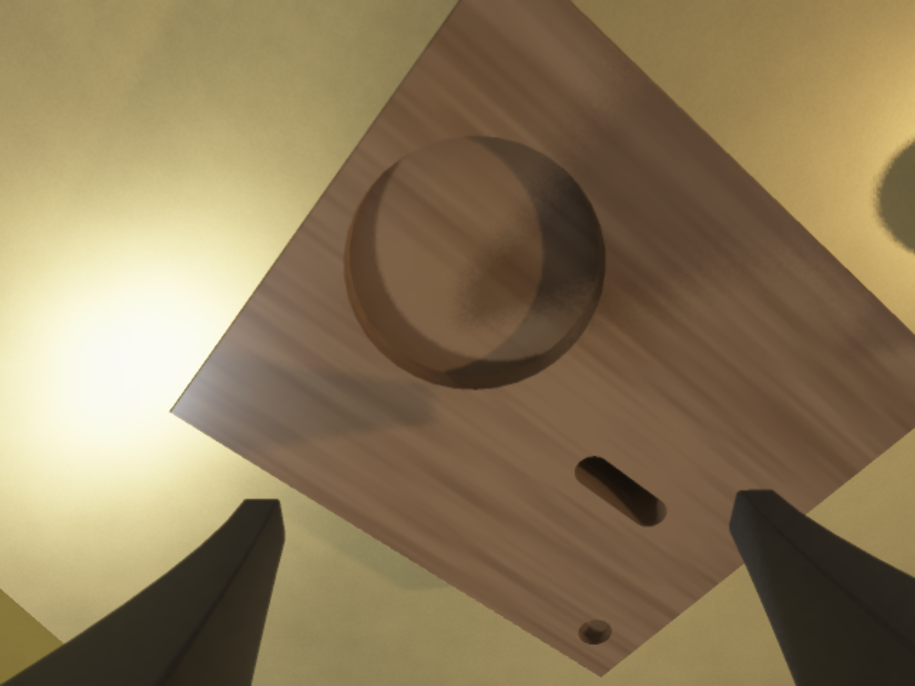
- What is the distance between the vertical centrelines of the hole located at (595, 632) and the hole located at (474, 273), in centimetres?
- 10.8 cm
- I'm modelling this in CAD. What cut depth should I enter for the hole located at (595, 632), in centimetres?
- 0.3 cm
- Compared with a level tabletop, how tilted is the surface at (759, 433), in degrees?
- 0°
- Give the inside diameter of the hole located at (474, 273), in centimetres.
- 5.5 cm
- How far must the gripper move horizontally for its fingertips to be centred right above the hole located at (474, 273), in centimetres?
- 3.4 cm
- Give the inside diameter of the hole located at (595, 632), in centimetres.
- 0.9 cm
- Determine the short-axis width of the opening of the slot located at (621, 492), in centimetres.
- 0.9 cm
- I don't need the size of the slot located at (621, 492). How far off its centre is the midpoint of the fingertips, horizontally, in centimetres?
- 3.8 cm
